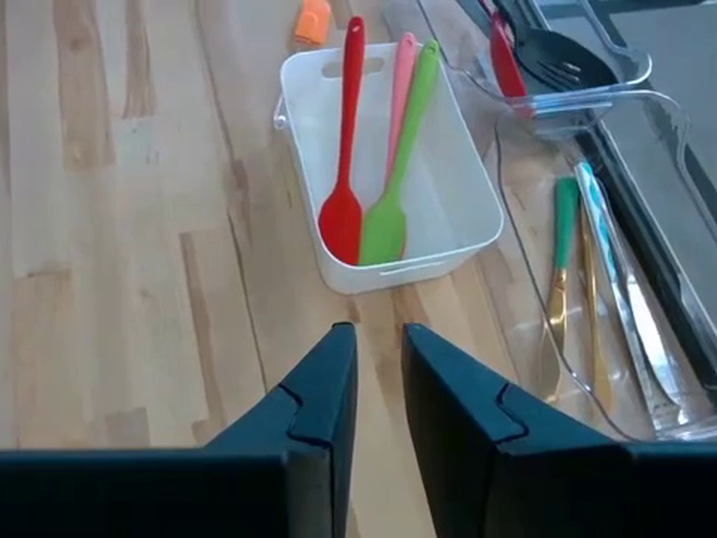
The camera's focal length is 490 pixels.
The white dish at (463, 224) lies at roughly 414 millimeters from the camera.
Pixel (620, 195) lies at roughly 469 millimeters from the camera.
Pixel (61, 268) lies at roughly 383 millimeters from the camera.
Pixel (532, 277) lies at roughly 440 millimeters from the camera.
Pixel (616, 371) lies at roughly 415 millimeters from the camera.
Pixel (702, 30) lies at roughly 1912 millimeters from the camera.
